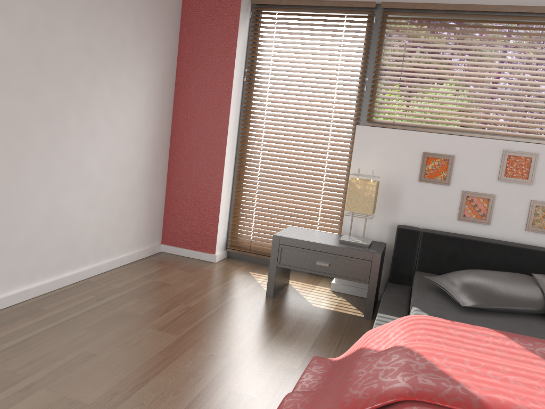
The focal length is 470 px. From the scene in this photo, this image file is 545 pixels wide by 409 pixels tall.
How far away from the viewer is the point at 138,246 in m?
3.64

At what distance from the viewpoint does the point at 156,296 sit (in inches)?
115

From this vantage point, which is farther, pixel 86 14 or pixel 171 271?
pixel 171 271

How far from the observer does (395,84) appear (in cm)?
343

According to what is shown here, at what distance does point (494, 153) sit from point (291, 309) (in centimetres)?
164

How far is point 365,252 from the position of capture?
2.90m

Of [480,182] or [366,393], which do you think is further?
[480,182]

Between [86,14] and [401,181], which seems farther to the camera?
[401,181]

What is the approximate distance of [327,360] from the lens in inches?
89.4

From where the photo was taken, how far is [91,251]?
3115 millimetres

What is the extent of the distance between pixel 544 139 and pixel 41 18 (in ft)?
10.3

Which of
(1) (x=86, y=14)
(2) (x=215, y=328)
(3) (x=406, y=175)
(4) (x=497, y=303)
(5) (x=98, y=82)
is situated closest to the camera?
(4) (x=497, y=303)

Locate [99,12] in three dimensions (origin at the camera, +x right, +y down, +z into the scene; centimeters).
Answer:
(-104, -115, 284)

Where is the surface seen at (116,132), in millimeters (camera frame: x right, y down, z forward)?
(-1048, -484, 3167)

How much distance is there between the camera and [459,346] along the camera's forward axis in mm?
1813

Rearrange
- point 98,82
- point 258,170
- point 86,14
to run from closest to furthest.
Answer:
1. point 86,14
2. point 98,82
3. point 258,170

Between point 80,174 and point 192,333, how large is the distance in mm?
1234

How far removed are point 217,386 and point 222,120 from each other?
224cm

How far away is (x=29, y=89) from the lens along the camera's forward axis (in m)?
2.44

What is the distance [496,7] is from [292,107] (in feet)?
5.11

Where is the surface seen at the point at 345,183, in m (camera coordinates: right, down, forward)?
(0.56, -0.16, 3.62)

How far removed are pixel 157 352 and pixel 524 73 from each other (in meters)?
2.96

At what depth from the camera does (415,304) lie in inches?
92.8
